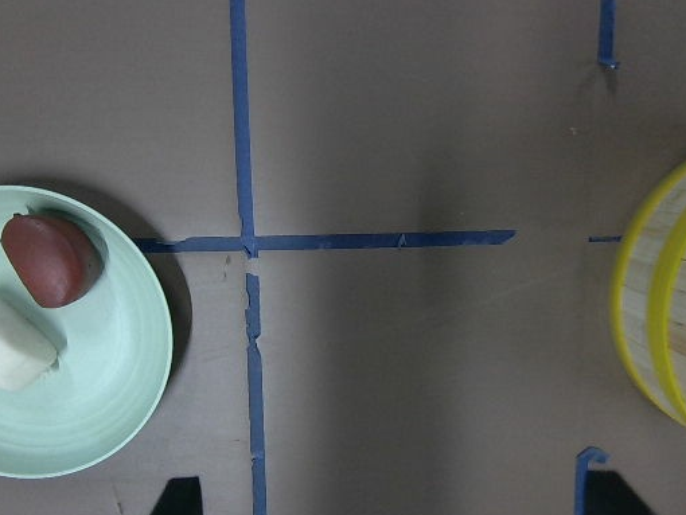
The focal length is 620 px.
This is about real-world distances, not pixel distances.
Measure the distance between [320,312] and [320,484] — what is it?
132 millimetres

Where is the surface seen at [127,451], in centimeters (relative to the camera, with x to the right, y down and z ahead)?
(-15.9, 14.3, 45.7)

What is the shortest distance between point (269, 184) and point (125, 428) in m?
0.20

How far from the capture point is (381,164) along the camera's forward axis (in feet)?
1.42

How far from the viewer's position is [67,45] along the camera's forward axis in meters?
0.42

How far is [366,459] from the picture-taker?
1.518ft

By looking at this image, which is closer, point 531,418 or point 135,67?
point 135,67

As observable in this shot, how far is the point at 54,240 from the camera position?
0.39 m

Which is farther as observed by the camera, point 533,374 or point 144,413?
point 533,374

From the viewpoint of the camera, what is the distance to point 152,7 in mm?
414

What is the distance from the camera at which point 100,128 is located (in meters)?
0.42

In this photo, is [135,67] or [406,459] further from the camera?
[406,459]

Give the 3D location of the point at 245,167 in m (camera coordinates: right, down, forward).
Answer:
(-0.067, -0.062, 0.430)

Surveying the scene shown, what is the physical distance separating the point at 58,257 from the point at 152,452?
0.534ft

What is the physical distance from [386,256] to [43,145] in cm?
24.7

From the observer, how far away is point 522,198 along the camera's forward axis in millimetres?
438

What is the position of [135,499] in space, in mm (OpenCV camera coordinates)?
(-155, 181, 463)

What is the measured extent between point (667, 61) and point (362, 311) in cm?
27.0

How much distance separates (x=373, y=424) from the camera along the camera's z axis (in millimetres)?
459

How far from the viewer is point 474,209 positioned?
438 millimetres

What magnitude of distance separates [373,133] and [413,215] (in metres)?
0.06
